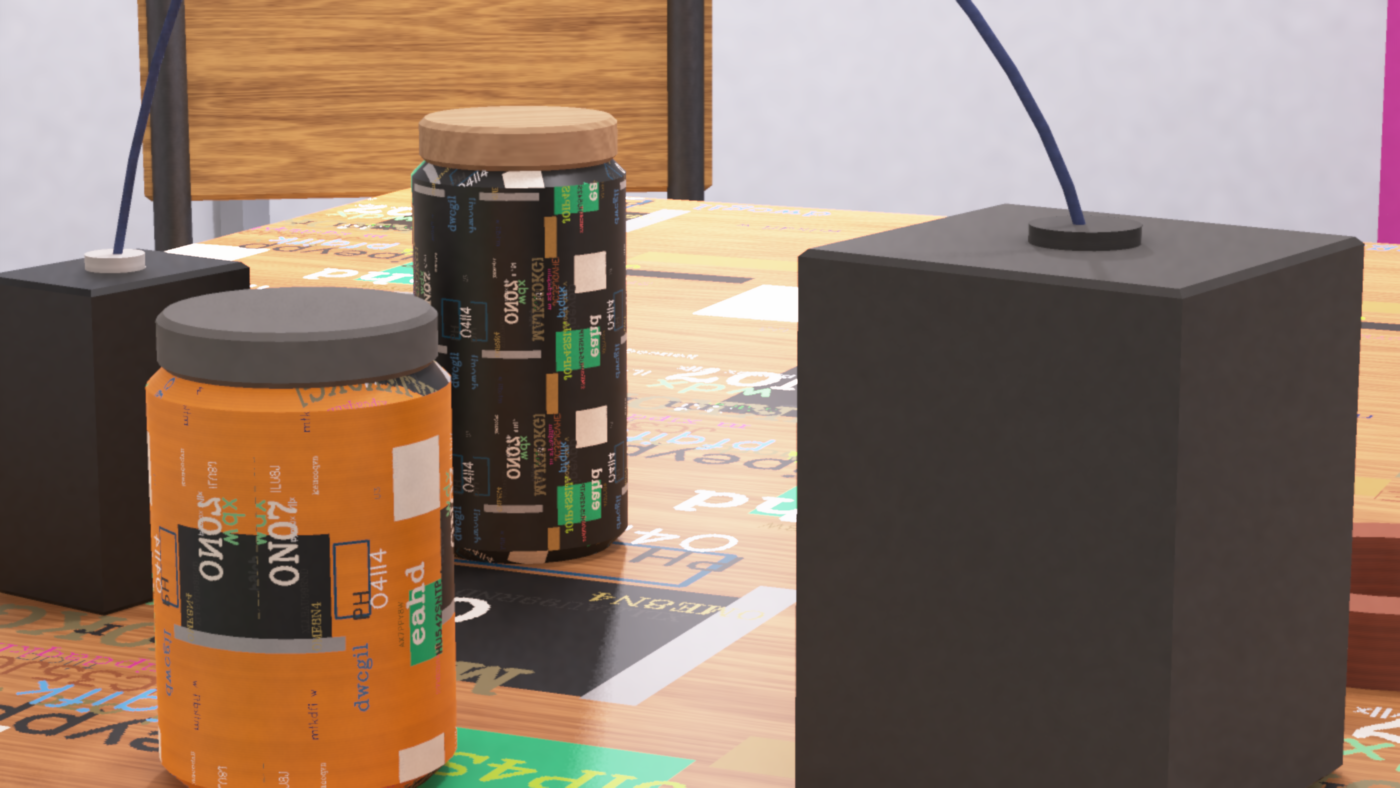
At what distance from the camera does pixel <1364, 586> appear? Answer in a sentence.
The estimated depth of pixel <1364, 586> from the camera is 104.2 centimetres.

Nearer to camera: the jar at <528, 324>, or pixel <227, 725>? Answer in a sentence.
Depth-wise, of the jar at <528, 324> and pixel <227, 725>, the nearer is pixel <227, 725>.

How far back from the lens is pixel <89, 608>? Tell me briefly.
The camera's distance to pixel <89, 608> comes out to 103.5 centimetres.

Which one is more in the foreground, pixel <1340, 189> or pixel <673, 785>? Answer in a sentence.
Between pixel <673, 785> and pixel <1340, 189>, the nearer to the camera turns out to be pixel <673, 785>.

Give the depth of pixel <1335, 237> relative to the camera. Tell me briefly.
Pixel <1335, 237> appears at a camera distance of 84.3 centimetres.

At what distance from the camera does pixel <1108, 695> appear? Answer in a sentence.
From the viewpoint of this photo, pixel <1108, 695> is 79.2 centimetres away.

